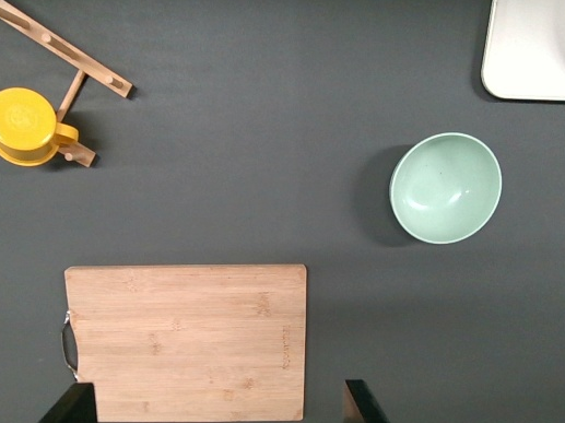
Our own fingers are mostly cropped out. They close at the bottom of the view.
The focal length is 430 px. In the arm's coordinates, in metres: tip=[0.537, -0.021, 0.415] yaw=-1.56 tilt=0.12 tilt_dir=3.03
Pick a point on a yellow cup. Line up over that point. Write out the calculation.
Yellow cup: at (25, 126)
Spot straight below the gripper: (244, 230)
Gap right in the image ≈ -0.227 m
Gap up in the image ≈ 0.135 m
Image right, in the arm's axes = (cos(yaw), sin(yaw)) = (cos(-1.56), sin(-1.56)) = (0.011, -1.000)
Image up, in the arm's axes = (-sin(yaw), cos(yaw)) = (1.000, 0.011)
Move = gap right · image right + gap up · image up = -0.227 · (0.011, -1.000) + 0.135 · (1.000, 0.011) = (0.133, 0.228) m
New position = tip + move = (0.537, -0.021) + (0.133, 0.228) = (0.670, 0.207) m
Length of the move = √(0.133² + 0.228²) = 0.264 m
Lined up before moving (within 0.02 m)? 0.264 ≥ 0.02, so no
